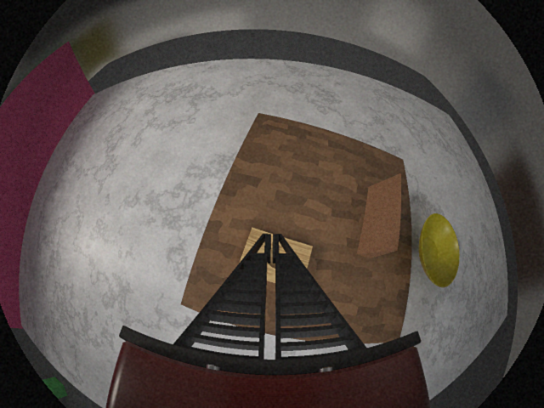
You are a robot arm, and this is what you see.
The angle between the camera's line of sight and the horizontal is 66 deg.
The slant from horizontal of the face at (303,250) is 0 deg.
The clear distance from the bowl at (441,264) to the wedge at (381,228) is 7.4 cm.
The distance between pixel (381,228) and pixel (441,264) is 19.5 cm.
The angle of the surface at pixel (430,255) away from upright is 90 deg.
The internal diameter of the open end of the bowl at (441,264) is 13.4 cm.
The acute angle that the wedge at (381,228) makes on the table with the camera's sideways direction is 68 deg.
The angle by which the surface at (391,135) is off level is 0 deg.
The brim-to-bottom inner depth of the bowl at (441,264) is 3.7 cm.
